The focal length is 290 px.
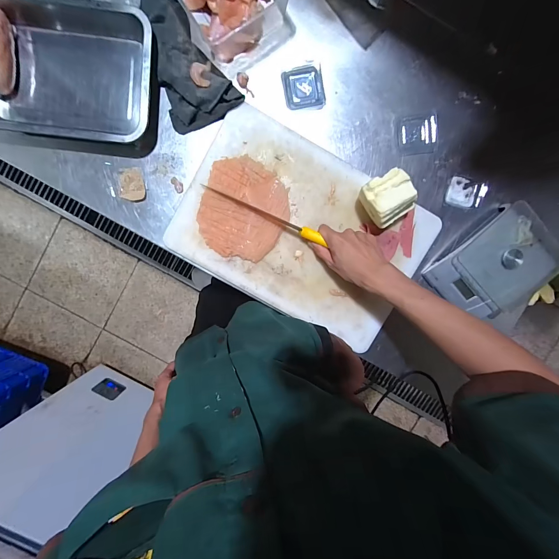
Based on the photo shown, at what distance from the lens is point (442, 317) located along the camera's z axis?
37.8 centimetres

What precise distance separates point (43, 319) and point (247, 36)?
5.188 ft

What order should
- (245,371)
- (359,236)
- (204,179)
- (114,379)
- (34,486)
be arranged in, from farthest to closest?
(114,379)
(34,486)
(204,179)
(359,236)
(245,371)

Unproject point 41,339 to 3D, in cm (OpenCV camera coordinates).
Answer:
(-118.5, 29.8, 143.3)

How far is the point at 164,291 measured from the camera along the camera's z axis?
141.6 cm

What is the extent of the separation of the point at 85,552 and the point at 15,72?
72.5cm

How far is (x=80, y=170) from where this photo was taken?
535mm

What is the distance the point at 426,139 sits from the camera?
1.735 feet

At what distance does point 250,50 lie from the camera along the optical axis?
0.515 meters

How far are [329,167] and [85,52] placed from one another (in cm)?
48.4

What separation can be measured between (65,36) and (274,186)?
0.457 metres

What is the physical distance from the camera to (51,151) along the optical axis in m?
0.526

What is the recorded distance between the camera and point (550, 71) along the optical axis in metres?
0.627

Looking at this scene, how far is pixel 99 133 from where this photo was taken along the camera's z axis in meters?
0.485

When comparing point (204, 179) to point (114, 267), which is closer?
point (204, 179)

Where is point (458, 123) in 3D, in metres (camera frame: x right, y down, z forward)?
(0.330, -0.287, 0.531)

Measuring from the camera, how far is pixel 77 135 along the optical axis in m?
0.492

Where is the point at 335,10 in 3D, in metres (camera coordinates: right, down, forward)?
(0.098, -0.473, 0.506)

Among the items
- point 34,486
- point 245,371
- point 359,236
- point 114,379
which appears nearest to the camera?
point 245,371

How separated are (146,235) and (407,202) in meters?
0.472

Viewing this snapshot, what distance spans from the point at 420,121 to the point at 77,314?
1.612 m

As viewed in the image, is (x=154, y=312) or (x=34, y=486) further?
(x=154, y=312)

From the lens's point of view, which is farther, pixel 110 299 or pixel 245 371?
pixel 110 299
